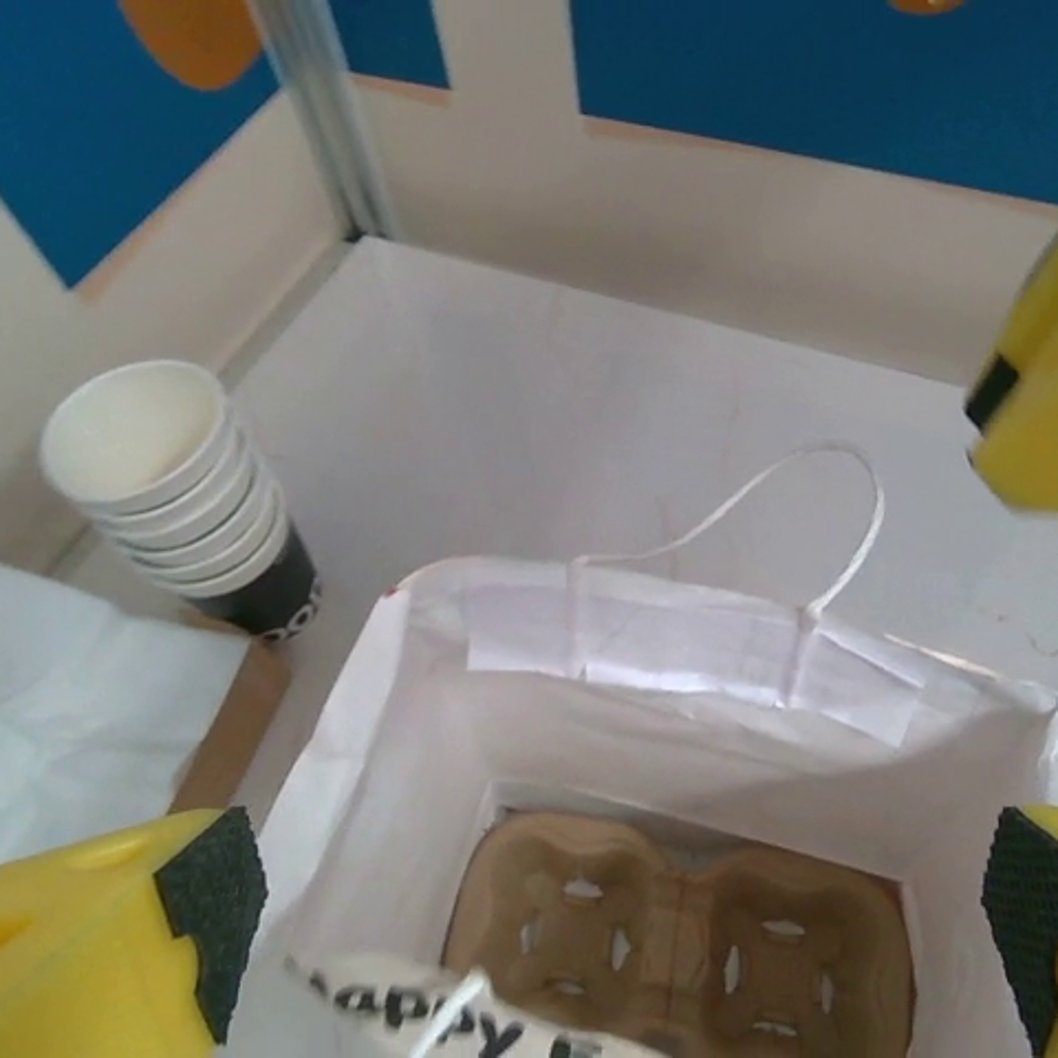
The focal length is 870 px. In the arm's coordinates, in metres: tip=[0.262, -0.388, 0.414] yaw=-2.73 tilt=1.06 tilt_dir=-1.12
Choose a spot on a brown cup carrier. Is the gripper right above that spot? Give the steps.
Brown cup carrier: at (682, 946)
Going straight down, the gripper lands: below the image
Gap right in the image: about 0.005 m
Gap up in the image: about 0.048 m
Image right, in the arm's axes = (cos(yaw), sin(yaw)) = (cos(-2.73), sin(-2.73)) = (-0.916, -0.400)
Image up, in the arm's axes = (-sin(yaw), cos(yaw)) = (0.400, -0.916)
Move = gap right * image right + gap up * image up = 0.005 * (-0.916, -0.400) + 0.048 * (0.400, -0.916) = (0.015, -0.046) m
New position = tip + move = (0.262, -0.388) + (0.015, -0.046) = (0.277, -0.434) m
Distance to move = sqrt(0.015^2 + (-0.046)^2) = 0.048 m
Lined up (within 0.02 m)? 0.048 >= 0.02, so no
